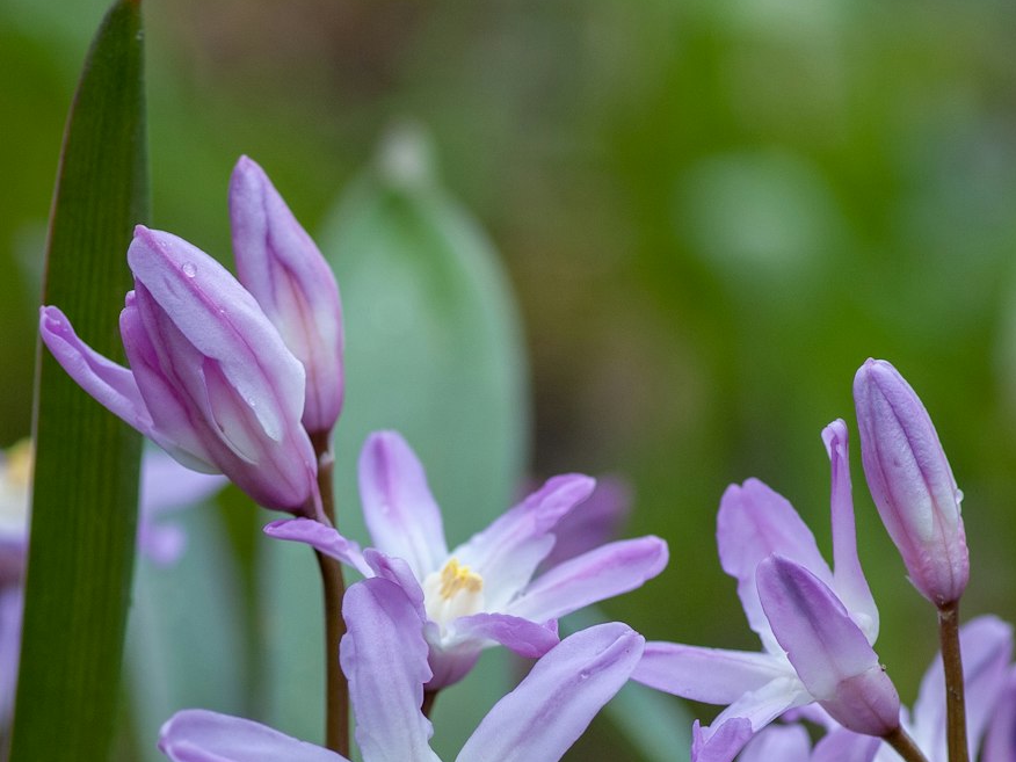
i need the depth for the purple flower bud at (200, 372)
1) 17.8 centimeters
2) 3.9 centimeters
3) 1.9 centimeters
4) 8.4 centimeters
1
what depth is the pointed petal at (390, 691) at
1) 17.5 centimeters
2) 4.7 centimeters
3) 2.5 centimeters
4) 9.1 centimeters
1
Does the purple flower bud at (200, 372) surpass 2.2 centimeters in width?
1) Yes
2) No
2
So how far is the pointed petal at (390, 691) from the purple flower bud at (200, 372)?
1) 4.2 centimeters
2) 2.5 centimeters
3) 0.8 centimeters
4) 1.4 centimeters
2
